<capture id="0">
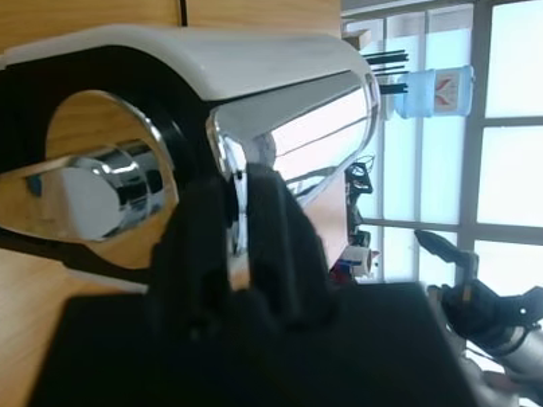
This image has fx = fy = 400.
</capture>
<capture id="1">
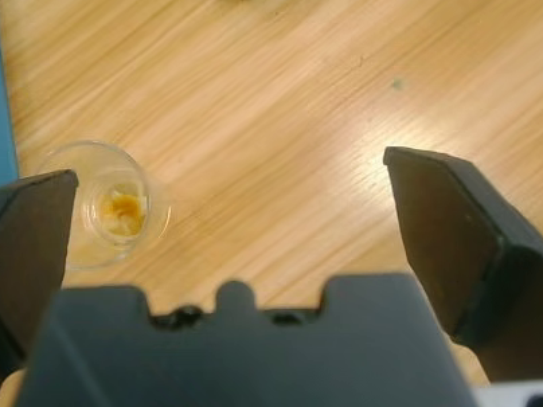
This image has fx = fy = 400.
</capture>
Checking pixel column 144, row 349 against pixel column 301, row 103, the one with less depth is pixel column 144, row 349.
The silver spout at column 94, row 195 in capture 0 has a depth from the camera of 12 centimeters.
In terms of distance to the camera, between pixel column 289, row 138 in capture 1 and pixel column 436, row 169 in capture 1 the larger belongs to pixel column 289, row 138 in capture 1.
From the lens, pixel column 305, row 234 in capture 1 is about 30 centimeters away.
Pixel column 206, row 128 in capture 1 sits 30 centimeters from the camera.
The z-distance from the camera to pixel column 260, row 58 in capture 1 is 30 centimeters.
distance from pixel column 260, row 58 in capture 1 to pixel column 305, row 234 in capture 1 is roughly 14 centimeters
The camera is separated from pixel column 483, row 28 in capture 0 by 225 centimeters.
